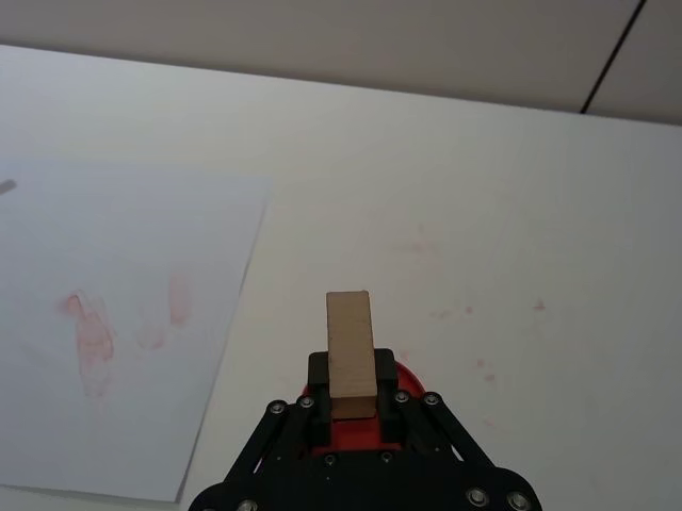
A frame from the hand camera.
**Question:** If you measured from the camera, how much farther would the point at (357, 17) be than the point @ (348, 339)? (Unit: metres)
**Answer:** It's 0.172 m farther away.

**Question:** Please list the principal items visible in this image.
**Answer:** Gripper, wooden block, sheet of paper, white surface

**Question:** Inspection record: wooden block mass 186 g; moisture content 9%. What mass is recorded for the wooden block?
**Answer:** 186 g

**Question:** Estimate the distance between the camera and the point at (422, 48). (Unit: metres)
**Answer:** Maybe 0.355 m.

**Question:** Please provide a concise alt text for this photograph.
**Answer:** Robotic gripper holding a wooden block above a white surface

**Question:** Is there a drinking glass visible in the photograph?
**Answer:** No, there is none.

**Question:** Please compute the straight-line distance between the point at (346, 96) and the point @ (348, 339). (Unit: metres)
**Answer:** Straight line: 0.266 m.

